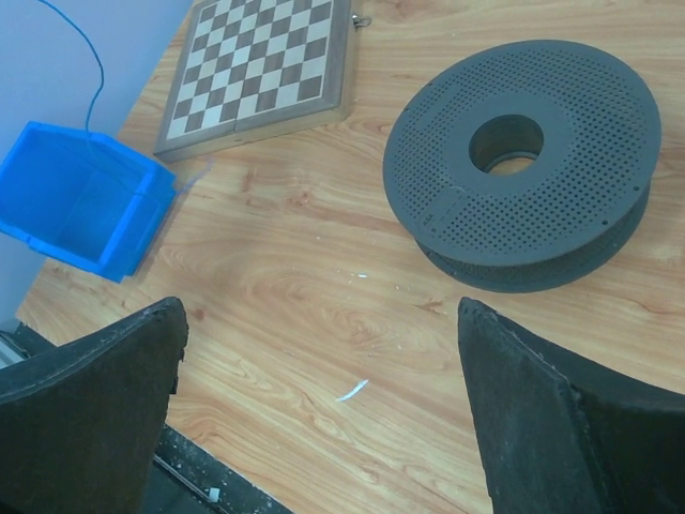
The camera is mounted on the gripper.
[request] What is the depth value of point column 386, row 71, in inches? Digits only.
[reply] 20.7
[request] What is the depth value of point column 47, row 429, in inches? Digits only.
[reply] 3.1
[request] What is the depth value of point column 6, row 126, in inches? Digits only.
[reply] 24.9
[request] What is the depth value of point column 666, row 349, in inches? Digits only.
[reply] 12.4
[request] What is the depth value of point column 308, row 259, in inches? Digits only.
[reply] 18.6
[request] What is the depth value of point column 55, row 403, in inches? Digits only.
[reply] 3.1
